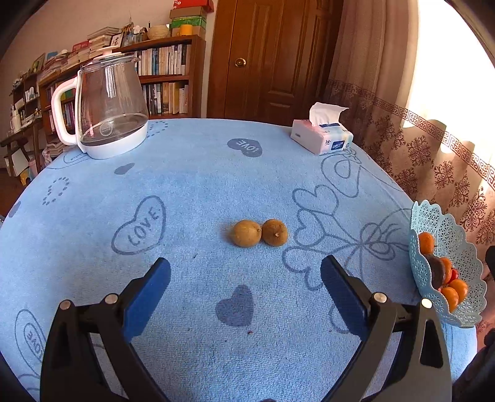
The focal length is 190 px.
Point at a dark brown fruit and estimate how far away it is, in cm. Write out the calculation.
Pixel: (274, 231)
Opposite edges: (274, 219), (274, 246)
Size in the image = 246 - 219 = 27 px
True size ~ 2.6 cm
Depth = focal length * true size / size in the image = 190 * 2.6 / 27 = 18.3 cm
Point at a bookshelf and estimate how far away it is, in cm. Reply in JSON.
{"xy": [193, 79], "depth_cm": 93.3}
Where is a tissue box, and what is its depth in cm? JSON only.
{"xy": [325, 138], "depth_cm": 33.5}
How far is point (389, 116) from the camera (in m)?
0.661
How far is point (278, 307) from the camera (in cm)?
13.8
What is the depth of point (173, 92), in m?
0.963
